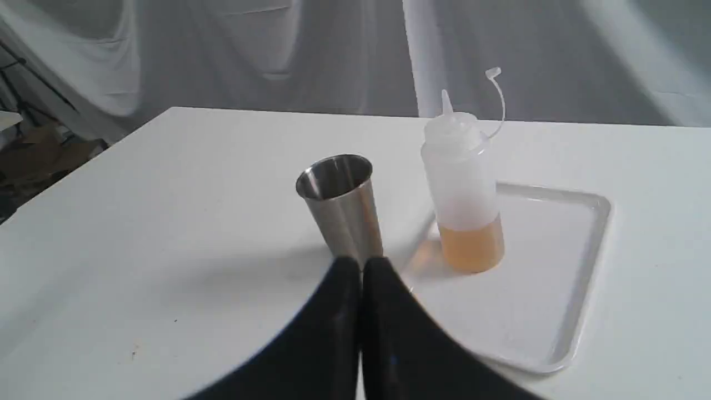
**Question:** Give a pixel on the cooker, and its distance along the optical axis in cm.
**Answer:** This image doesn't seem to have a cooker in it.

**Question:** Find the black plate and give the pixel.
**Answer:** This image doesn't seem to have a black plate in it.

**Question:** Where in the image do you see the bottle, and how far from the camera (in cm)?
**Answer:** (x=464, y=189), 48.7 cm

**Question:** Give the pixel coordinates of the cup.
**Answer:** (x=344, y=208)

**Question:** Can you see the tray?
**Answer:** yes

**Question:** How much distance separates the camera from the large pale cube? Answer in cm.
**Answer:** I can't tell, because I don't see any large pale cube.

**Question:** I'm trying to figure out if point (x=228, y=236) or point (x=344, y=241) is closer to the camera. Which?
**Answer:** Point (x=344, y=241) sits closer.

